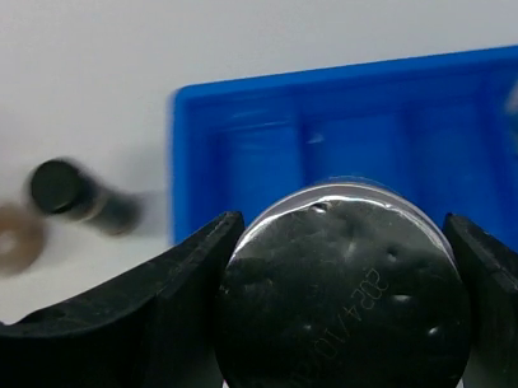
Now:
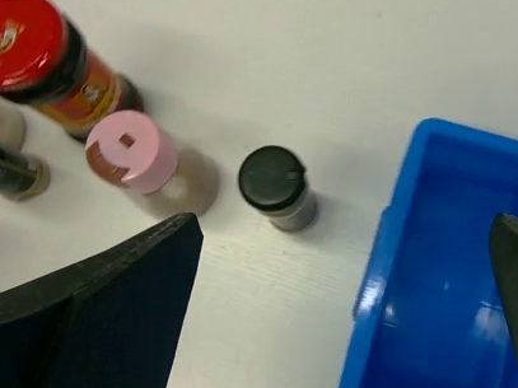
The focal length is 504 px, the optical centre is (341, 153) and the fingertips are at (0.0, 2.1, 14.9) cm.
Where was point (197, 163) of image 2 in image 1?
[12, 214]
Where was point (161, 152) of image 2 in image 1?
out of view
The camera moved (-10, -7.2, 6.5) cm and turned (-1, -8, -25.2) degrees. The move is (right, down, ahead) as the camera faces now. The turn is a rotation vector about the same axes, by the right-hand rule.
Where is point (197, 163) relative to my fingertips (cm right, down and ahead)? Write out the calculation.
In image 1: (12, 214)
Lens distortion: small
Without the rotation = (12, 214) rotated by (1, 8, 25.2) degrees = (109, 81)
Disparity in x = 109 - 197 = -88 px
Pixels from centre = 109 - 341 = -232 px
Depth = (focal length · move right - pixels from centre · move ahead) / disparity = (504 · (-10) - (-232) · 6.5) / (-88) = (-5040 - (-1508)) / (-88) = -3532 / (-88) = 40.1 cm
Right of the camera = (x - centre x) · depth / focal length = (197 - 341) · 40.1 / 504 = -11.5 cm
Down from the camera = (y - centre y) · depth / focal length = (163 - 153) · 40.1 / 504 = 0.8 cm
Offset = (right, down, depth) - fingertips = (-11.5, 0.8, 40.1) - (0.0, 2.1, 14.9) = (-11.5, -1.3, 25.2) cm
Between the fingers? no
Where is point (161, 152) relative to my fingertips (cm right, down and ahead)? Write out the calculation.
In image 1: out of view, so can't triangulate
Estimated depth ≈ 30.9 cm
Right of the camera = (x - centre x) · depth / focal length = (161 - 341) · 30.9 / 504 = -11.0 cm
Down from the camera = (y - centre y) · depth / focal length = (152 - 153) · 30.9 / 504 = -0.1 cm
Offset = (right, down, depth) - fingertips = (-11.0, -0.1, 30.9) - (0.0, 2.1, 14.9) = (-11.0, -2.2, 16.0) cm
Between the fingers? no
